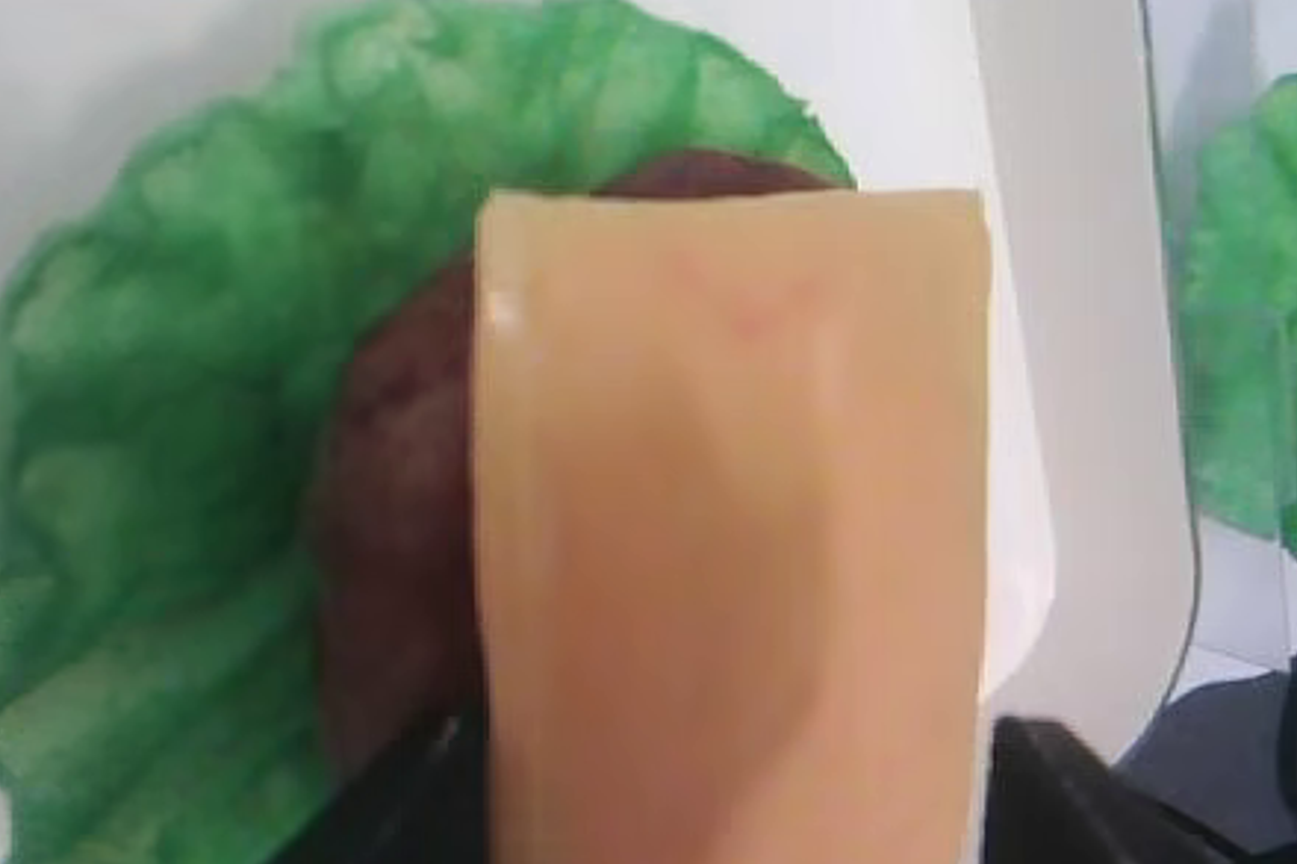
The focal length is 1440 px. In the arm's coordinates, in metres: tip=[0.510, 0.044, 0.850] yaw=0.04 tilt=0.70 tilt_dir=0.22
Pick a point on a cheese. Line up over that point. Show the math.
Cheese: pixel (732, 535)
Where the gripper would land: (675, 732)
Error right in the picture ~ 0.010 m
Error up in the picture ~ 0.016 m
Picture right, in the arm's axes = (cos(yaw), sin(yaw)) = (cos(0.04), sin(0.04)) = (0.999, 0.040)
Picture up, in the arm's axes = (-sin(yaw), cos(yaw)) = (-0.040, 0.999)
Move = error right * picture right + error up * picture up = 0.010 * (0.999, 0.040) + 0.016 * (-0.040, 0.999) = (0.009, 0.016) m
New position = tip + move = (0.510, 0.044) + (0.009, 0.016) = (0.519, 0.060) m
Distance to move = sqrt(0.009**2 + 0.016**2) = 0.018 m
Lined up before moving (within 0.02 m)? 0.018 < 0.02, so yes
